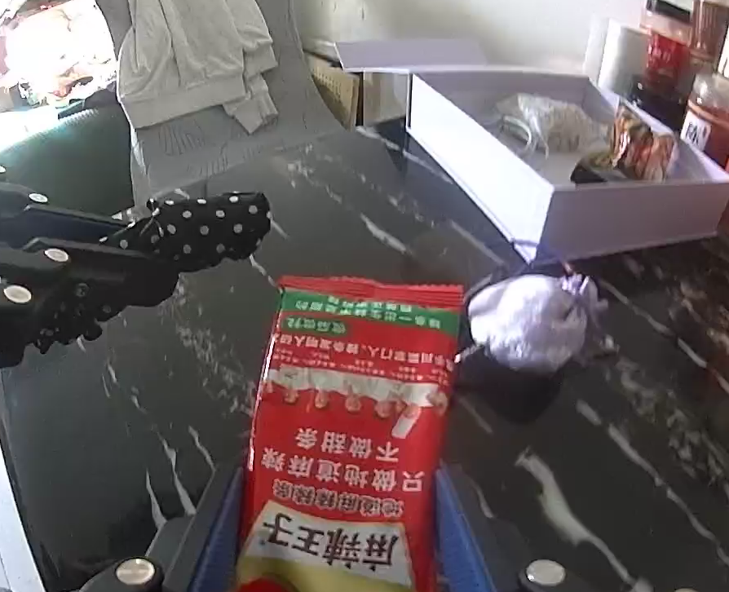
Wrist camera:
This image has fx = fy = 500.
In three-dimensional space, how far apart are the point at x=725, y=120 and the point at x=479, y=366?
It comes to 387 mm.

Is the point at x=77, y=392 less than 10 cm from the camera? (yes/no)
no

